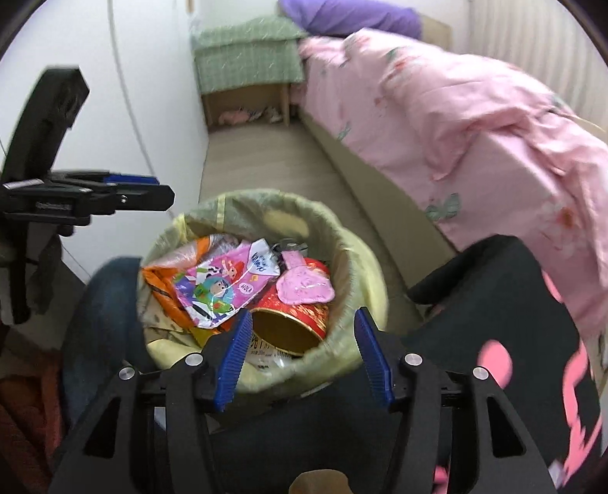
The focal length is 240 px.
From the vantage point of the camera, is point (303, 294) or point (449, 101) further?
point (449, 101)

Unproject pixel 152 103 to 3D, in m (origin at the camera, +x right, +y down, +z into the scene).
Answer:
(-0.447, -0.430, 0.511)

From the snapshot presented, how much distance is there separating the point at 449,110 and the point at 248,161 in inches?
44.14

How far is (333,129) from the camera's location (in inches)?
39.85

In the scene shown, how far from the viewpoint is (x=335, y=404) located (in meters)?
0.128

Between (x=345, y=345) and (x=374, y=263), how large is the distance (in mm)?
95

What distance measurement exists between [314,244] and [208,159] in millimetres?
1293

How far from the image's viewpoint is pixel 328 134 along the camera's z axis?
3.599 feet

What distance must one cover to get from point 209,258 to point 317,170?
40.49 inches

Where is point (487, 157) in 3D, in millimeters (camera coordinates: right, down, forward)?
(336, -165, 320)

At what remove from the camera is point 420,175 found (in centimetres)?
53.1

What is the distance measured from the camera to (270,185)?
1.109m

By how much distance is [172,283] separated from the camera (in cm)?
20.6

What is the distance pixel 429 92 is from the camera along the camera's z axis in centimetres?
33.5

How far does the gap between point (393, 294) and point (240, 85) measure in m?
1.453

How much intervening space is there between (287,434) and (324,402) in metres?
0.033

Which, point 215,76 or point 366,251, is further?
point 215,76

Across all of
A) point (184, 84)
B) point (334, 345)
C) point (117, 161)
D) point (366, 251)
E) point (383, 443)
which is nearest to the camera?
point (383, 443)

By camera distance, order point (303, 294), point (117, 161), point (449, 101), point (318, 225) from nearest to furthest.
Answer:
point (303, 294), point (318, 225), point (449, 101), point (117, 161)

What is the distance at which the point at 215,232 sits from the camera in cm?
27.3

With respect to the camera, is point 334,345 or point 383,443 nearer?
point 383,443

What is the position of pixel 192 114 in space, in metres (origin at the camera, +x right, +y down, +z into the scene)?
(-0.579, -0.701, 1.018)

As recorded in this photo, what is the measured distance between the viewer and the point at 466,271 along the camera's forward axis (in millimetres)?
309
